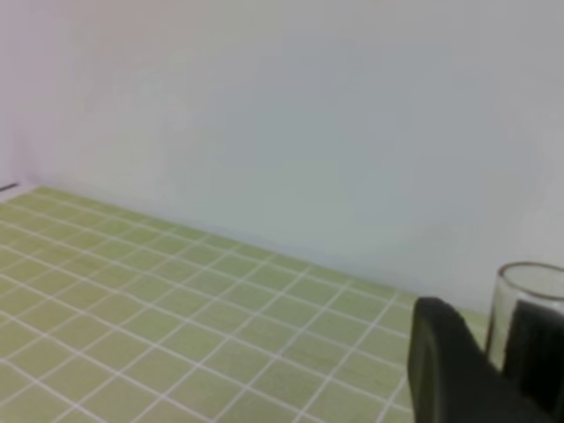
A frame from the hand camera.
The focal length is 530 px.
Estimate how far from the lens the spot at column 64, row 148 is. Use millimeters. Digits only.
740
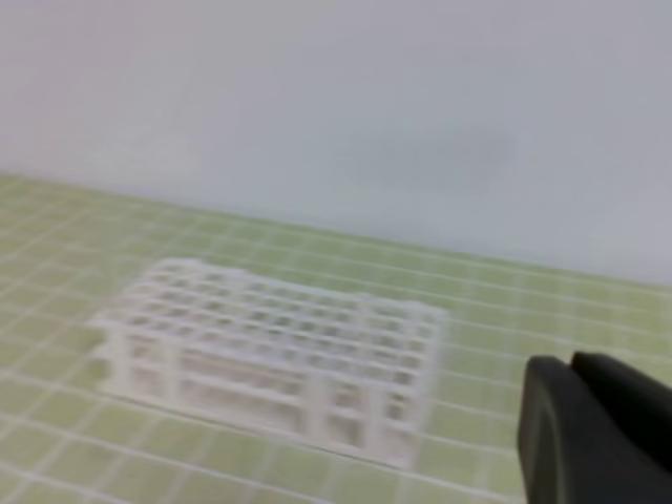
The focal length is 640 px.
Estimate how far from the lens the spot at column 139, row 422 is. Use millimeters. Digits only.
469
